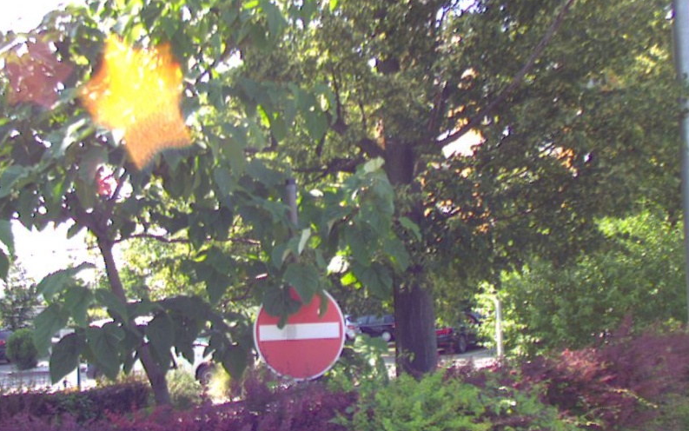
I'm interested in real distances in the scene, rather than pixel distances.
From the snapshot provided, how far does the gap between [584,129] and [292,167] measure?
3109 mm

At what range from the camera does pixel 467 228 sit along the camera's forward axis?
8626mm

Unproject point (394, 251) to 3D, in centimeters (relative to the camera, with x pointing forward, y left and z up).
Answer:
(831, -43, -33)

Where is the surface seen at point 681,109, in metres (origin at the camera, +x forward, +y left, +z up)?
(8.38, -2.86, 0.86)

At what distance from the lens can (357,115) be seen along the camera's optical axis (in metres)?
8.11

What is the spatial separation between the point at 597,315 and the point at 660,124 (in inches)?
257

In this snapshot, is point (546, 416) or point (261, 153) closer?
point (546, 416)

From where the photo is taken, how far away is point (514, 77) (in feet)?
26.9

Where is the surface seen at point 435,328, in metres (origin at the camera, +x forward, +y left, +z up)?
(8.90, -0.88, -1.10)

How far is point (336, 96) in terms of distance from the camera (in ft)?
20.9

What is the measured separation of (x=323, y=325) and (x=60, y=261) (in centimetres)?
166

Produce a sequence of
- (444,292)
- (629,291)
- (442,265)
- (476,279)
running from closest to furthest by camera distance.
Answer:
(442,265)
(444,292)
(476,279)
(629,291)

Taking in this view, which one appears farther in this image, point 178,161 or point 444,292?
point 444,292

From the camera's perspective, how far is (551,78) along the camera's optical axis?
8.61 meters

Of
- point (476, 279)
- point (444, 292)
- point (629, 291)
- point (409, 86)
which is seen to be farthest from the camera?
point (629, 291)

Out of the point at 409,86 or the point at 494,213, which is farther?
the point at 494,213

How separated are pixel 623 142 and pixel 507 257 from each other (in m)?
1.43

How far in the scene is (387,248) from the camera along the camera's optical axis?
730 cm

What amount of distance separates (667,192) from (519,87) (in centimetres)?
171

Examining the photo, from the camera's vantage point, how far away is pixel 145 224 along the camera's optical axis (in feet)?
21.3

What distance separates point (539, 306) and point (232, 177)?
10175 millimetres

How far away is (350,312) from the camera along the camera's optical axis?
5348mm

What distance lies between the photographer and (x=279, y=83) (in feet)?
19.5
